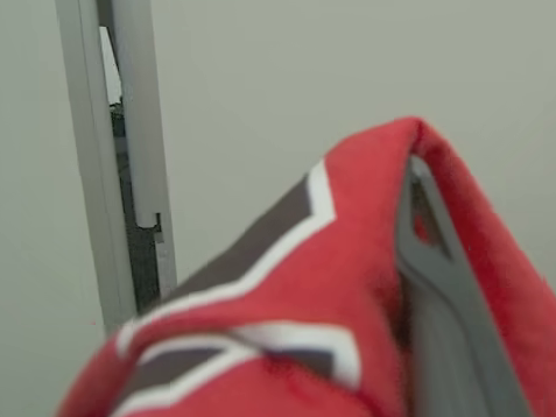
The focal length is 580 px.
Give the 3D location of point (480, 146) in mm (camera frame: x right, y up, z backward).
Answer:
(256, 78, -695)

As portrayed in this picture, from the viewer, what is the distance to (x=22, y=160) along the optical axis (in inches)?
21.89

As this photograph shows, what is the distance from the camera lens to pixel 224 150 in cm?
60.4

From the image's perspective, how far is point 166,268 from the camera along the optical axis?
630 mm

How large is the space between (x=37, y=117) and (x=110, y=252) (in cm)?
14.8

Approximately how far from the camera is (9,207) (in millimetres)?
567

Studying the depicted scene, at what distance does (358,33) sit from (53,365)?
0.46 metres

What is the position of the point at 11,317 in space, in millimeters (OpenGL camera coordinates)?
(-248, -100, -601)

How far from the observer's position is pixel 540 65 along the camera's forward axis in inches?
26.81

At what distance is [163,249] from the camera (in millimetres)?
622

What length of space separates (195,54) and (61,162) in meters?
0.16

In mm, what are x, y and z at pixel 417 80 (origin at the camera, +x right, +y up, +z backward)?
(160, 148, -638)

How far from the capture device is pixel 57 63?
53.9 centimetres

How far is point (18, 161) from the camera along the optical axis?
0.56 metres

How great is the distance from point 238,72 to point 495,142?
347 millimetres

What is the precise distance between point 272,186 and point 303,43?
15.8 centimetres

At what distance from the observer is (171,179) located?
599mm

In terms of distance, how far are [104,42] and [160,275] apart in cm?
24.0
